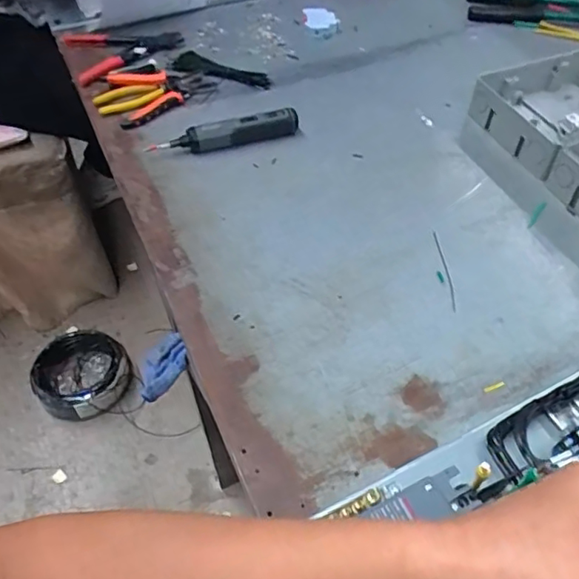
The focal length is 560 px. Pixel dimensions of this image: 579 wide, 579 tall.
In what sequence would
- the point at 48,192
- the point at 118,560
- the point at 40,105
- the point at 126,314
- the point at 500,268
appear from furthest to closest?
the point at 126,314, the point at 48,192, the point at 40,105, the point at 500,268, the point at 118,560

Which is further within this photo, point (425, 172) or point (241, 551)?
point (425, 172)

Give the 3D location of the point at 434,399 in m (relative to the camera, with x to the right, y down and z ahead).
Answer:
(0.136, 0.102, 0.522)

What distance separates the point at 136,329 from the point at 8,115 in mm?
531

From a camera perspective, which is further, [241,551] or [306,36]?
[306,36]

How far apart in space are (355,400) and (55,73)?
0.77 meters

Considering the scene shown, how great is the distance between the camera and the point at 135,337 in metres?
1.30

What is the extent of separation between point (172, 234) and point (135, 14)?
0.55m

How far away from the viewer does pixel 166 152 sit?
735mm

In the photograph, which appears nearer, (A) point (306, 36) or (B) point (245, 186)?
(B) point (245, 186)

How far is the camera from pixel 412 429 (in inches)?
19.90

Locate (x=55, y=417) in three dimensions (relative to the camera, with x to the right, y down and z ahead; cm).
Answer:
(-48.1, 26.4, 114.8)

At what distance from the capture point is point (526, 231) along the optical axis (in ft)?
2.22

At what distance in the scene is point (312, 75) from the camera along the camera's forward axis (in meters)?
0.89

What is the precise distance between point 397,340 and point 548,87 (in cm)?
52.7

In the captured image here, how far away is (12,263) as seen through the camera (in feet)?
3.79

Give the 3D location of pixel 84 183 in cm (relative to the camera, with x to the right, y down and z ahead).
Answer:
(-53.1, -27.4, 143.6)

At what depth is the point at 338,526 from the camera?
12.05 inches

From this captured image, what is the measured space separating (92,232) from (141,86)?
426mm

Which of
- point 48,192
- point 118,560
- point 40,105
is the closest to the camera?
point 118,560

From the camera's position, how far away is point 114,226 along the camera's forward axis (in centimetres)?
157.3

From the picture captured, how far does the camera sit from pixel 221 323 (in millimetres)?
579

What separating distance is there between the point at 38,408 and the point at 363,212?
2.767 ft
